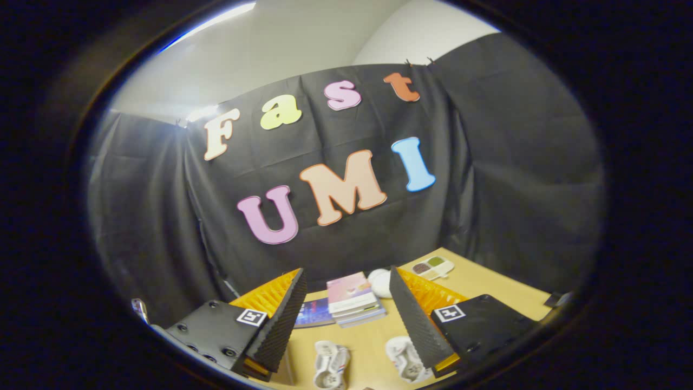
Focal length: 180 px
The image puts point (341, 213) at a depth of 872 millimeters.
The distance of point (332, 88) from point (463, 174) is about 929 millimeters.
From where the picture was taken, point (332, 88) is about 807 millimeters away.
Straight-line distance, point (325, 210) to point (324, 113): 583 millimeters.
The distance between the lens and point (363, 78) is 820 millimeters.
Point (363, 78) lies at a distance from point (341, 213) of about 920 millimeters.
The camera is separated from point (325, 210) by 860 millimeters.
